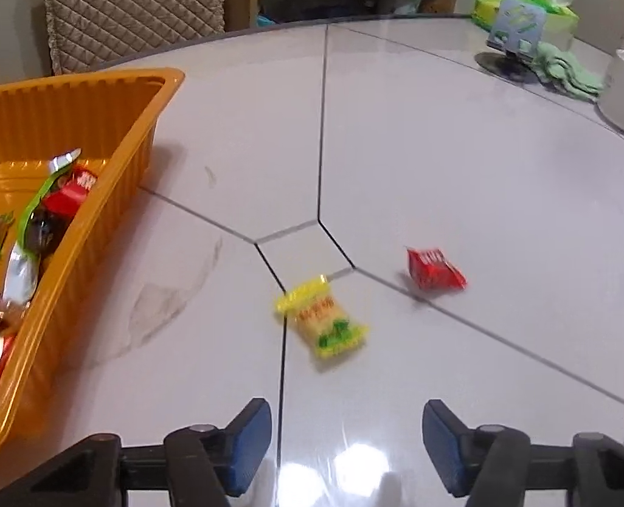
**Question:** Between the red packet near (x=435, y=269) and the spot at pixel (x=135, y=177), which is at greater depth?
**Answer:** The spot at pixel (x=135, y=177).

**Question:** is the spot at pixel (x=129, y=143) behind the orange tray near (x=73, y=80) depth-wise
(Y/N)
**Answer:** N.

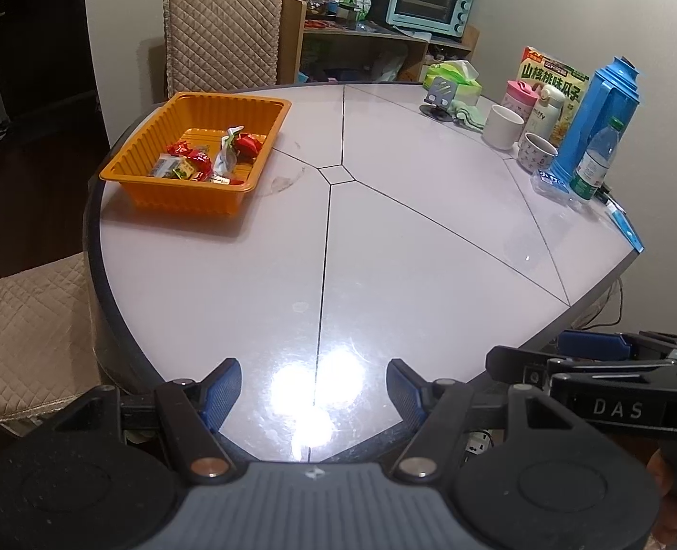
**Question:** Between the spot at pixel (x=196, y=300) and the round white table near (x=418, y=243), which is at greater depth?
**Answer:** The round white table near (x=418, y=243).

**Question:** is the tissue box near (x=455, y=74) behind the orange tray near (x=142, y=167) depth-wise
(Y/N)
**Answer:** Y.

